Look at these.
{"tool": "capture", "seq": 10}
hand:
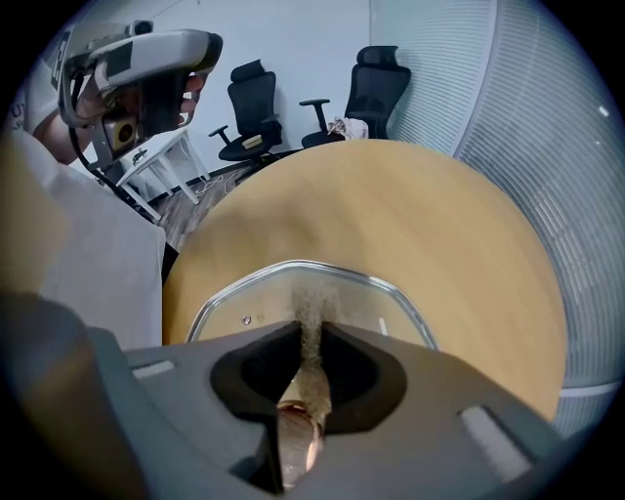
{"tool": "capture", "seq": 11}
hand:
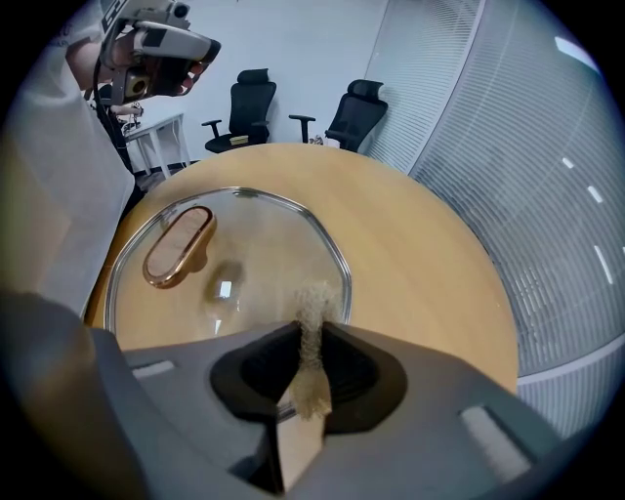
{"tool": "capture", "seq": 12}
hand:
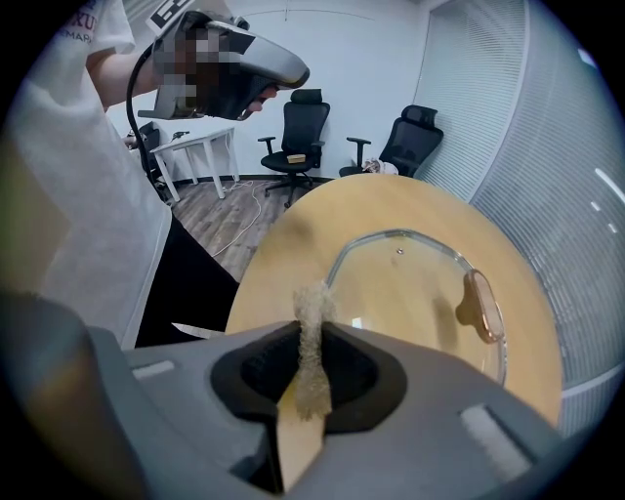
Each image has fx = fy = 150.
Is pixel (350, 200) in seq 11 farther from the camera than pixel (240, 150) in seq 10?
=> no
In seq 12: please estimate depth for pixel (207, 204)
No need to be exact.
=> 58 inches
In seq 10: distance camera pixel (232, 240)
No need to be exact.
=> 8 inches
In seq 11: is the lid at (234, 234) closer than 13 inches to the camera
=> yes
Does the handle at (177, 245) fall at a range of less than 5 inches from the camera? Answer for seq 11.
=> yes
